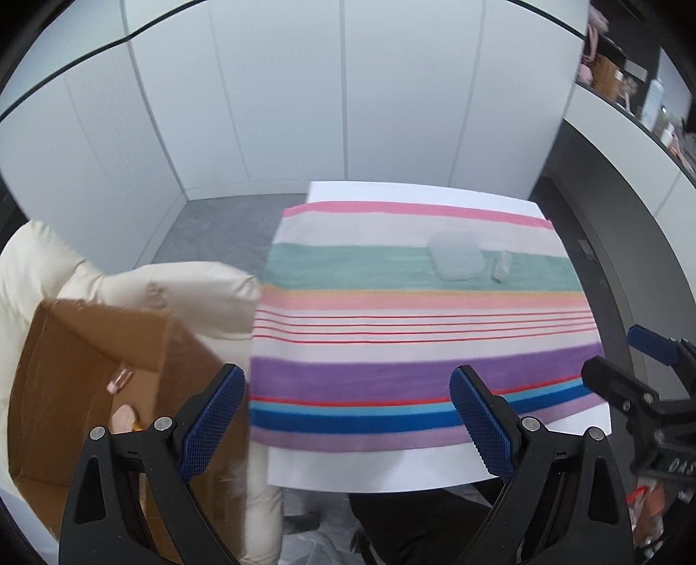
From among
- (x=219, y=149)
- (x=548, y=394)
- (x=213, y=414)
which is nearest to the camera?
(x=213, y=414)

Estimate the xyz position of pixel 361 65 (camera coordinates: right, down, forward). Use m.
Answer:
(0.052, -0.789, 0.669)

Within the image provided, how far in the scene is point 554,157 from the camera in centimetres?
125.7

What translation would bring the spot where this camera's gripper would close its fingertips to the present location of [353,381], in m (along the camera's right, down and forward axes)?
(0.009, 0.071, 0.184)

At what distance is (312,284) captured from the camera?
0.388 meters

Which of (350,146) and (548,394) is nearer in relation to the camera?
(548,394)

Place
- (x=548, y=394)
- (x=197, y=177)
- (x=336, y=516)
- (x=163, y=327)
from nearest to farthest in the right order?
(x=163, y=327)
(x=548, y=394)
(x=336, y=516)
(x=197, y=177)

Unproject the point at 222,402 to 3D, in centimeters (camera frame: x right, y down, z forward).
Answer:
(-4.7, 4.1, 8.9)

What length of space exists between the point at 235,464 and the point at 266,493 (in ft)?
0.277

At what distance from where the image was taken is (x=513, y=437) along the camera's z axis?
0.061 m

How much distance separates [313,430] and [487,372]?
23.7cm

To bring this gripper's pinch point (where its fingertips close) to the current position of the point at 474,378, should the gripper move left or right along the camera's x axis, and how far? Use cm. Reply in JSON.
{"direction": "right", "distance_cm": 5.3}

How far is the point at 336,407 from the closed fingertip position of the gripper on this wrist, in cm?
19.4

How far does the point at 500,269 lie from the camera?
1.231 feet

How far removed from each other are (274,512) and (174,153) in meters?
1.435

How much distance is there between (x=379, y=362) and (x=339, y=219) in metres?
0.263

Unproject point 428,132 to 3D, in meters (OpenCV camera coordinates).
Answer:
(0.322, -0.637, 0.874)

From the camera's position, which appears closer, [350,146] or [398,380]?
[398,380]

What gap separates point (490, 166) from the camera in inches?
37.32

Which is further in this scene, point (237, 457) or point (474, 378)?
point (237, 457)

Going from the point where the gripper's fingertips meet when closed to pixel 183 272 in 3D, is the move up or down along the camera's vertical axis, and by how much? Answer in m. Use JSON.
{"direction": "up", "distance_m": 0.065}

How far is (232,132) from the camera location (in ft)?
3.000

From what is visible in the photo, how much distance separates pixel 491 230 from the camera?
45.1cm

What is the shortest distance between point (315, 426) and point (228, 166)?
1.208 metres

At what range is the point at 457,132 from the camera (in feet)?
2.786

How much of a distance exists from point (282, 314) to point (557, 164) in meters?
2.089

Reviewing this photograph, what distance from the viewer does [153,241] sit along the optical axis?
3.365 feet
